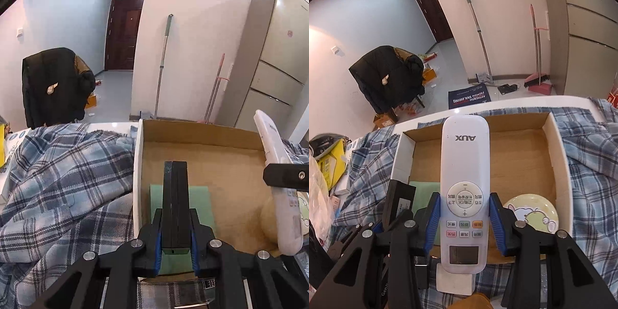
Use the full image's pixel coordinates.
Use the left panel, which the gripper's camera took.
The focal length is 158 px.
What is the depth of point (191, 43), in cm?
105.6
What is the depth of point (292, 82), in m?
0.864
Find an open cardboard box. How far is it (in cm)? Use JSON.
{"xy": [137, 166], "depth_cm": 14.9}
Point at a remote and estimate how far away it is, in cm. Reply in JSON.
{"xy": [275, 148], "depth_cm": 12.1}
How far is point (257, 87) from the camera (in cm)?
95.6
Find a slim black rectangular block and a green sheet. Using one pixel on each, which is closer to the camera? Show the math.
Slim black rectangular block: pixel (176, 194), depth ≈ 10.8 cm
Green sheet: pixel (202, 201), depth ≈ 17.5 cm
Depths: 10.8 < 17.5
Closer to the camera: slim black rectangular block
